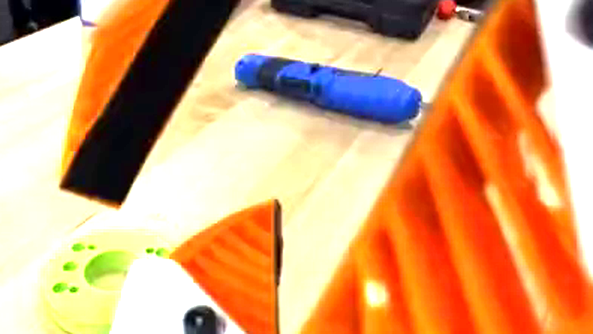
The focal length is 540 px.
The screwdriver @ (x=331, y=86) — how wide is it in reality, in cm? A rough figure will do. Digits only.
5
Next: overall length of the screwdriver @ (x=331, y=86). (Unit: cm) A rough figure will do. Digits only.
20
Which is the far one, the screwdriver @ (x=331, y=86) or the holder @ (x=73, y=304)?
screwdriver
